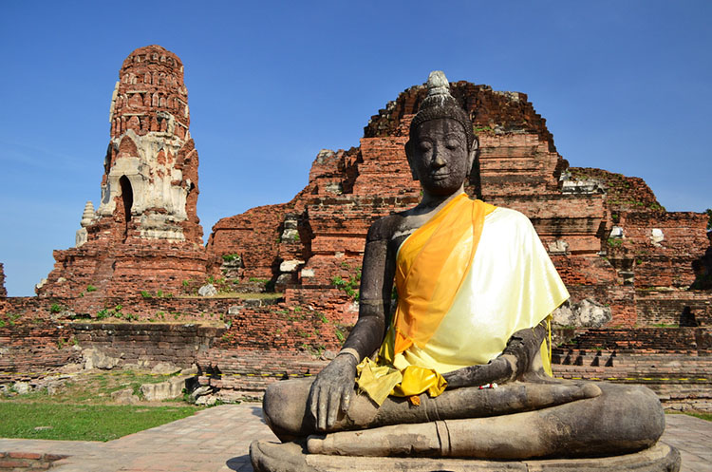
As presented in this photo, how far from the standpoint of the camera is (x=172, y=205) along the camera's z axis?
20688 millimetres

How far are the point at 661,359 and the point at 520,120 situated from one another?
11.8 meters

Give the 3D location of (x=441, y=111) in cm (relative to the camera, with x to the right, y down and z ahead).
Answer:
(58, -84, 381)

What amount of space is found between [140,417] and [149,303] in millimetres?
9263

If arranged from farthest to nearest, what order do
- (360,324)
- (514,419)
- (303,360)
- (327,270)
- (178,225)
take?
(178,225), (327,270), (303,360), (360,324), (514,419)

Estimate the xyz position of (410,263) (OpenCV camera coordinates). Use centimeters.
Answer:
(34, 17, 355)

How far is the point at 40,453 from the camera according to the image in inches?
182

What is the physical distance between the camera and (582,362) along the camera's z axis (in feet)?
27.7

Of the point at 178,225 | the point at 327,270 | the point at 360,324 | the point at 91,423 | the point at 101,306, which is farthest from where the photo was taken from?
the point at 178,225

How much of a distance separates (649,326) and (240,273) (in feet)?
51.1

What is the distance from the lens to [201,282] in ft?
63.4

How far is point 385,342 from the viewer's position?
3594mm

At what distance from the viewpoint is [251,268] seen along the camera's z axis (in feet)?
74.4

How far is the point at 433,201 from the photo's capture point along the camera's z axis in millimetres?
3922

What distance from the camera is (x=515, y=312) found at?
3.33m

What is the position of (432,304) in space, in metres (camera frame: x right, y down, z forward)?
(0.46, 0.41, 3.37)

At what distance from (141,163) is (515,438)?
2017 cm

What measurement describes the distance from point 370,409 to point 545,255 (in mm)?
1455

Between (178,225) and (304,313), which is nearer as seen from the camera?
(304,313)

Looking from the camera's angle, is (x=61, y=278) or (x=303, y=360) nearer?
(x=303, y=360)

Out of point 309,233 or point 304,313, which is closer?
point 304,313

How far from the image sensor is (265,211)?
25766 millimetres

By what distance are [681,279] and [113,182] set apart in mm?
19890
